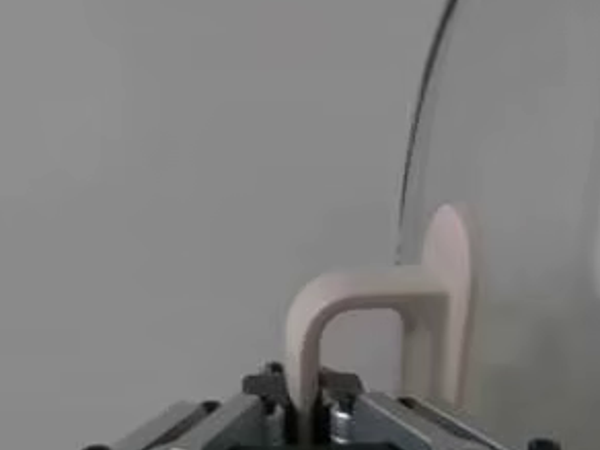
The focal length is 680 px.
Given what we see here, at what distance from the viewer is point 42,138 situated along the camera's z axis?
0.612 meters

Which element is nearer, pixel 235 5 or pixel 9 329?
pixel 235 5

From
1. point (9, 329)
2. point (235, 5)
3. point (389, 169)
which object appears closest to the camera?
point (235, 5)

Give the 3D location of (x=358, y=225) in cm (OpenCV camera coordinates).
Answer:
(5.5, 0.0, 65.2)

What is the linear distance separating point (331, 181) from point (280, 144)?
0.196 feet

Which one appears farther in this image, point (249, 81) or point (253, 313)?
point (253, 313)

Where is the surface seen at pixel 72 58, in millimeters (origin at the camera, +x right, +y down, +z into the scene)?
(-201, -147, 584)

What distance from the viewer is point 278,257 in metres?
0.662

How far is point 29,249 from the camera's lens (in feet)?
2.145

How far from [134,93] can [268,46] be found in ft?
0.416

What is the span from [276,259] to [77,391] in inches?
10.49

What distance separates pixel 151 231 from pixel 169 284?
6.0 centimetres

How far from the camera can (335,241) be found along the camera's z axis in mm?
658

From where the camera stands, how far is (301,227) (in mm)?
651

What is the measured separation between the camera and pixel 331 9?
1.881 ft

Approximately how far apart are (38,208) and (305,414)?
0.507m

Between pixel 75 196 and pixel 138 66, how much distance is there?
141 mm

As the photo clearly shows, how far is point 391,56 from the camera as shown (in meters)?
0.590

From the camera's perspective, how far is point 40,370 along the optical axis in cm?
70.6

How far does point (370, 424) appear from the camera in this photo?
189 mm

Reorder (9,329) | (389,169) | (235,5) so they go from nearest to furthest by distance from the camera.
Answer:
(235,5) → (389,169) → (9,329)

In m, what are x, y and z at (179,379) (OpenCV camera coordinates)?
(-0.129, 0.164, 0.714)
